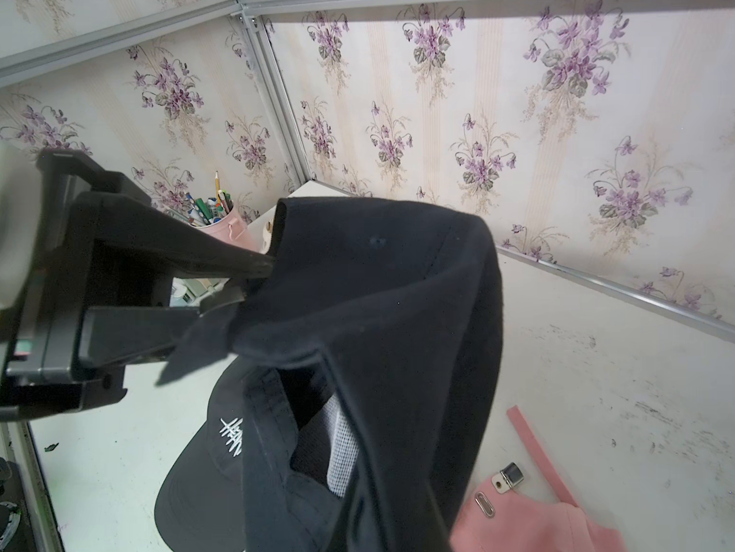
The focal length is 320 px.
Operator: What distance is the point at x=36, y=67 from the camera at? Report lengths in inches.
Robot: Roughly 20.3 in.
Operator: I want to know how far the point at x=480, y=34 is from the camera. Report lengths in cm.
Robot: Its depth is about 45.8 cm.
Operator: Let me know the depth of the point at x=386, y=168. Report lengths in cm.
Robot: Roughly 73.5 cm.
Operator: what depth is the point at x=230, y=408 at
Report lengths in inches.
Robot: The point at x=230, y=408 sits about 17.8 in away.
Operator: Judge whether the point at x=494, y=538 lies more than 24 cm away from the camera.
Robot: yes
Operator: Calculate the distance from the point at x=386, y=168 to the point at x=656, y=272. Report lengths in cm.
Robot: It's about 53.1 cm.
